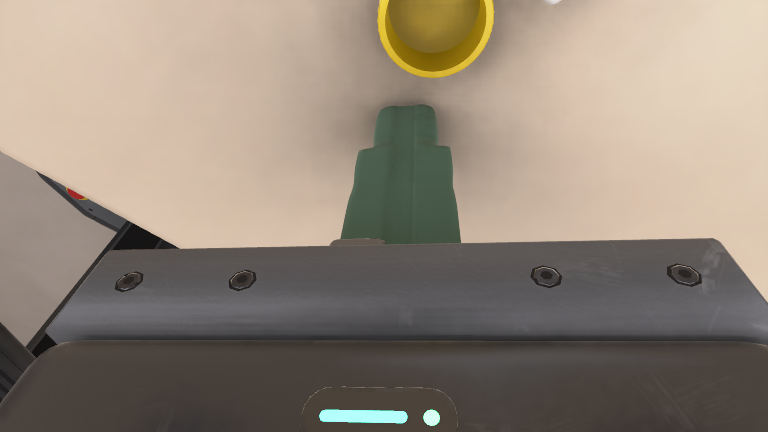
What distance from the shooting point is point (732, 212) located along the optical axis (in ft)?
0.578

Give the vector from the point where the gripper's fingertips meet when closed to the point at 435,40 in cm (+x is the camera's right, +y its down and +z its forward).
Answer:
(0.8, -2.4, -2.1)

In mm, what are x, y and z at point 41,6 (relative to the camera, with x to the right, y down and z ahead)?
(-110, -68, 142)

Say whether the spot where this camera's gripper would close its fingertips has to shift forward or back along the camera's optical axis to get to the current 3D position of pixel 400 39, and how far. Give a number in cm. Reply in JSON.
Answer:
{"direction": "back", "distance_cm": 2.1}

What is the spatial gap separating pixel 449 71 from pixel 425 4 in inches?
0.90

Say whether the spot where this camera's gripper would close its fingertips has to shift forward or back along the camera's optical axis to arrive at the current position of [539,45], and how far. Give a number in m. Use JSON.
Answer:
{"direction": "back", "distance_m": 0.020}

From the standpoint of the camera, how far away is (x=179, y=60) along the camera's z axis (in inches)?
5.93

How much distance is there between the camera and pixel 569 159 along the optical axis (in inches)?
6.52

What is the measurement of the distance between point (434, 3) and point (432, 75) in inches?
0.89

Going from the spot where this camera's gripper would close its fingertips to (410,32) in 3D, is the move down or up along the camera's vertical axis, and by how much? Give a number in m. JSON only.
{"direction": "up", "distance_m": 0.026}

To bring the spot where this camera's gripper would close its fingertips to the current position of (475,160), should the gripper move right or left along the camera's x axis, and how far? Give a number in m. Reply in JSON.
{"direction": "right", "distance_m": 0.026}

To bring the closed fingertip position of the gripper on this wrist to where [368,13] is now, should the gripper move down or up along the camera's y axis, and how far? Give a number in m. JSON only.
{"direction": "up", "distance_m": 0.032}

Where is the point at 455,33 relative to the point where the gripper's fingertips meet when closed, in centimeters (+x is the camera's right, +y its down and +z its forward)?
(1.4, -2.6, -2.3)

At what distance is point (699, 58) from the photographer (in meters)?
0.140

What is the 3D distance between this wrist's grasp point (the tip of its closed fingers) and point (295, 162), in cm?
4.7

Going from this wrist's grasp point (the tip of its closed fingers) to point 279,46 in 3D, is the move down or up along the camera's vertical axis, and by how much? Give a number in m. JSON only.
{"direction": "up", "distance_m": 0.025}

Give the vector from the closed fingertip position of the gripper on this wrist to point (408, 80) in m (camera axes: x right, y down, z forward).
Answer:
(0.000, -0.015, -0.010)

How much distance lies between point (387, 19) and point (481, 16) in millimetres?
27

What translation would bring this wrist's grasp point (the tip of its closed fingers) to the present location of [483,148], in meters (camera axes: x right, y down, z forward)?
(0.029, 0.006, 0.004)

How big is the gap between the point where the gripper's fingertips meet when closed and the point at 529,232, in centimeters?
7.2
